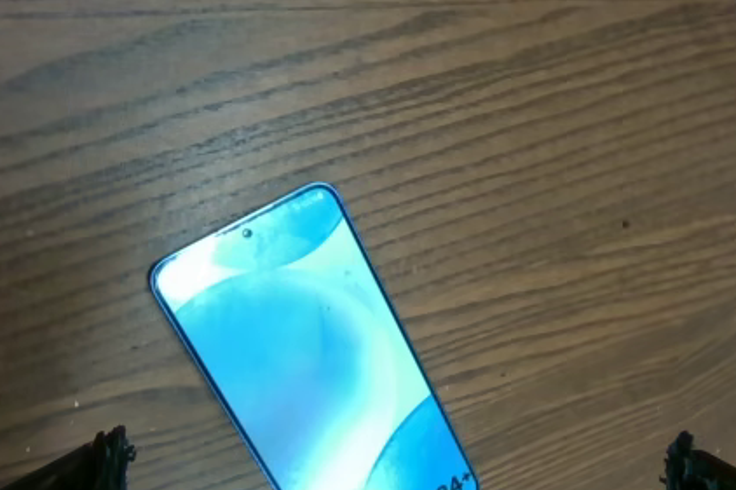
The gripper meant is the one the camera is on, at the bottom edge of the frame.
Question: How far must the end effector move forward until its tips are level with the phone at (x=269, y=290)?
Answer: 0.114 m

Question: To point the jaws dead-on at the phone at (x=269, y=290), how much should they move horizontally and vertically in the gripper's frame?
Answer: left: 0.048 m; down: 0.026 m

